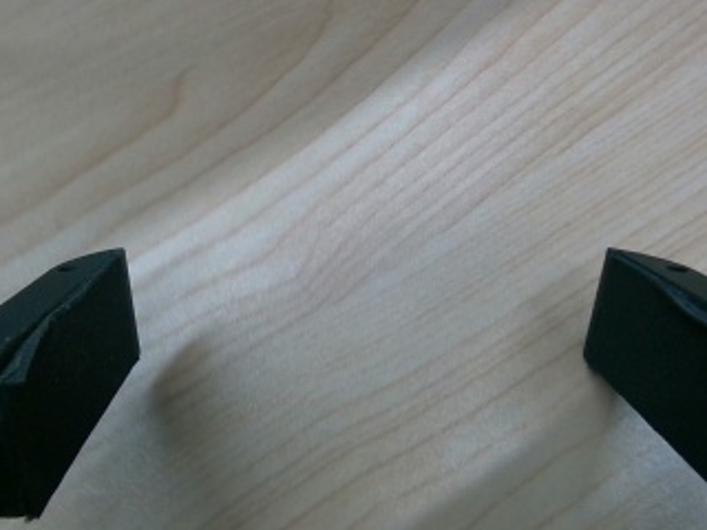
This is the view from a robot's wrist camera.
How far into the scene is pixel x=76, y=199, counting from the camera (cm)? 14
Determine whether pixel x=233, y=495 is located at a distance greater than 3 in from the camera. Yes.
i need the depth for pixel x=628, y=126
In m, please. 0.14
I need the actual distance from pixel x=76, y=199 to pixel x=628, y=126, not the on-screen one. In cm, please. 16
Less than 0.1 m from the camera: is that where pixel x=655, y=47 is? No.
